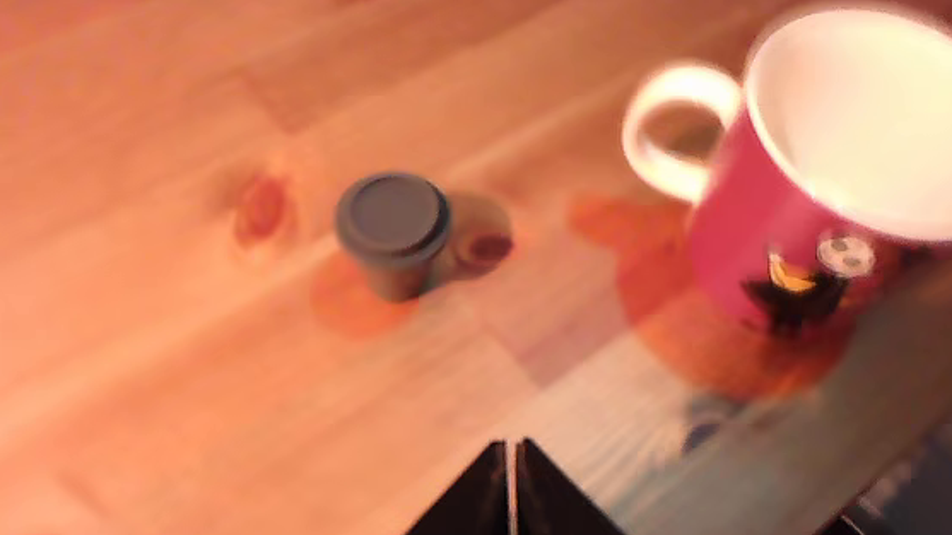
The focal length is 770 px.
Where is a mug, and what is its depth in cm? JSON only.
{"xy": [867, 158], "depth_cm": 27.1}
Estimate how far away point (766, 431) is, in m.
0.26
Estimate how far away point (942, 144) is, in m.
0.24
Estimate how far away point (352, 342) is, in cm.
26.3
